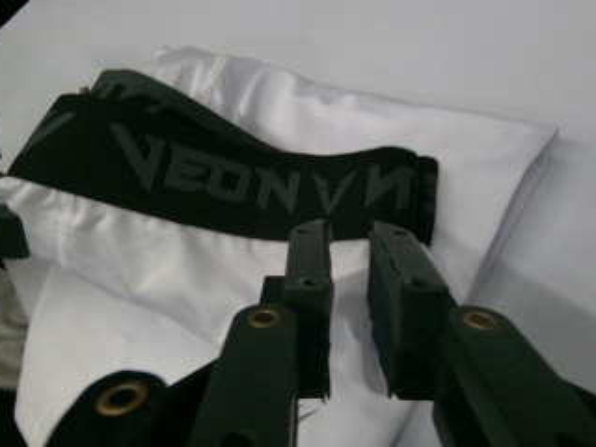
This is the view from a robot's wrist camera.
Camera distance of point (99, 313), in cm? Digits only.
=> 20.8
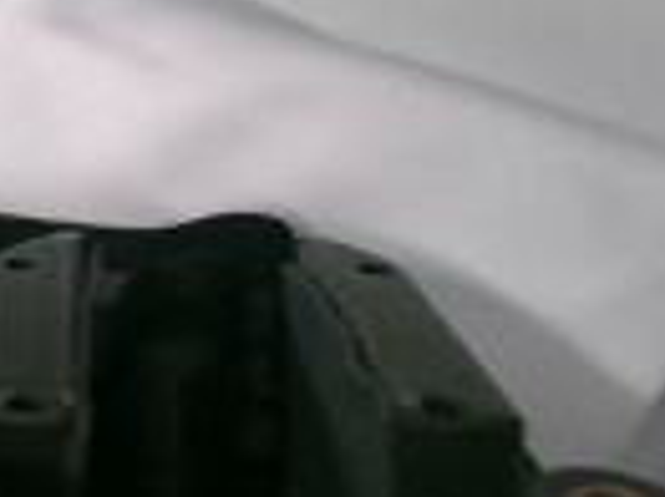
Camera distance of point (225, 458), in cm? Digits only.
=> 8.7
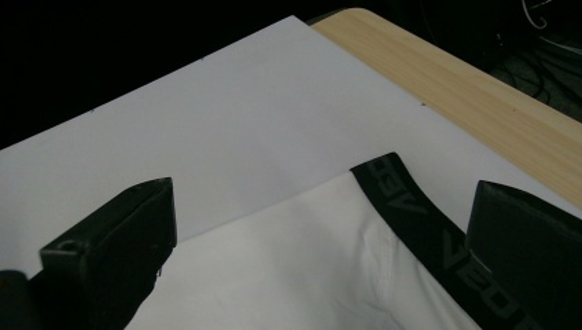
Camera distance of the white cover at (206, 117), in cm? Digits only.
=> 27.6
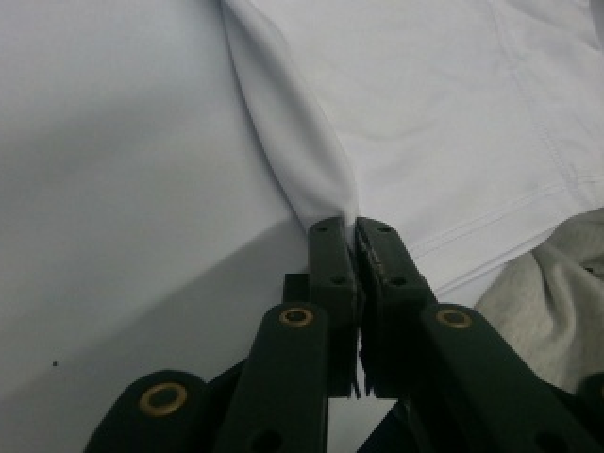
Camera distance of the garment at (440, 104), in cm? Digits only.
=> 15.4
